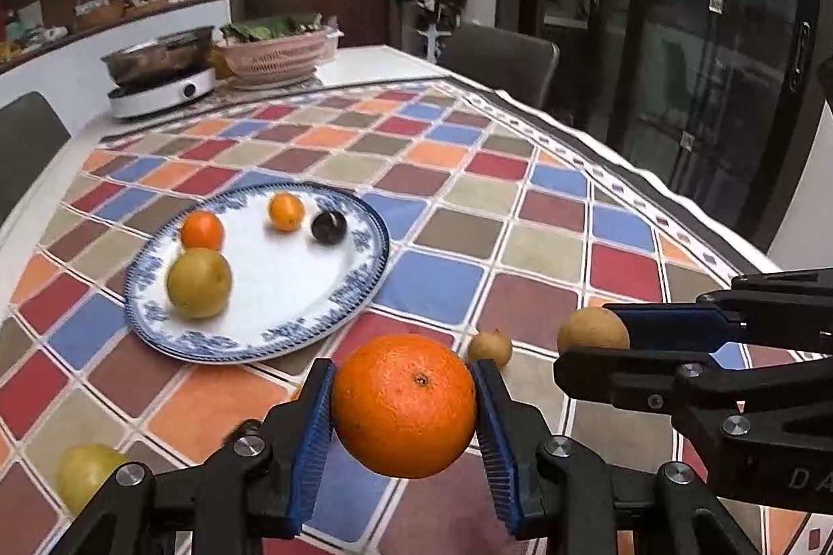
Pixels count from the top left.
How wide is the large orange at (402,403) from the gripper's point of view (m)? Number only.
0.04
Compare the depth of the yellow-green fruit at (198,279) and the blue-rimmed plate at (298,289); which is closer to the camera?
yellow-green fruit
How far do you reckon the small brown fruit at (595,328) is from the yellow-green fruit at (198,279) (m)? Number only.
0.23
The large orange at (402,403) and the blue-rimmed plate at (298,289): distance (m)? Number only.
0.21
